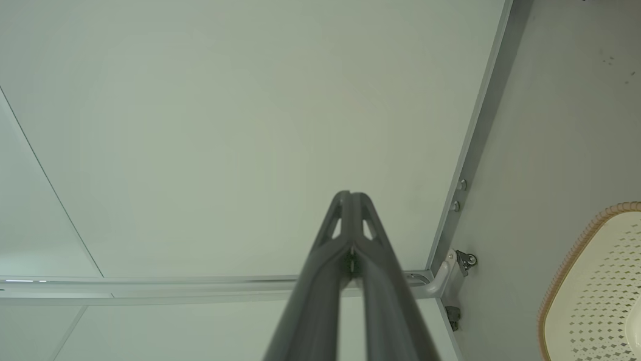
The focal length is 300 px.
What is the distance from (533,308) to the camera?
634 mm

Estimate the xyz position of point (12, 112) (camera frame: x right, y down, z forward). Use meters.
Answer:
(-0.749, -0.166, 0.739)

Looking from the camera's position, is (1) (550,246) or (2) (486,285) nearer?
(1) (550,246)

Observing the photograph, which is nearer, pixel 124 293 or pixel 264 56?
pixel 264 56

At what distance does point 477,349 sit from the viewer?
86.1cm

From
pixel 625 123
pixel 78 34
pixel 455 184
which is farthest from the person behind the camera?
pixel 455 184

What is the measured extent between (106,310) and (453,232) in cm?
113.3

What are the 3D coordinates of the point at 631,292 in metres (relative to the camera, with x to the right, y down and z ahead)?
(0.440, 0.160, 0.380)

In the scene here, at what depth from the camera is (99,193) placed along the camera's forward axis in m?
0.888

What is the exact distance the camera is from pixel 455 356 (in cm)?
82.1

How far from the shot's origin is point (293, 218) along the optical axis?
94.9cm

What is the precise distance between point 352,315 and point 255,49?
2.609 feet

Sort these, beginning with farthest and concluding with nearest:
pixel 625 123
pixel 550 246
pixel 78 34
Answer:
pixel 78 34
pixel 550 246
pixel 625 123

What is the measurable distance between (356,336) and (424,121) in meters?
0.638

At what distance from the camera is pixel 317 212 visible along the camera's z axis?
0.933 metres

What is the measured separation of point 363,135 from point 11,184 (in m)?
0.969

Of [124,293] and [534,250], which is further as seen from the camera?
[124,293]

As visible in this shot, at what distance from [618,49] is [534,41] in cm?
21.3

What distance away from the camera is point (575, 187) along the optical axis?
52.4cm

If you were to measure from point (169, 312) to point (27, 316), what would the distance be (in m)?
0.413

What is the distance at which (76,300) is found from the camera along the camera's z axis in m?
0.957

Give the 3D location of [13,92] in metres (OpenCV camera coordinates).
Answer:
(-0.726, -0.209, 0.717)

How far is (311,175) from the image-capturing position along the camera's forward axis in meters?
0.865
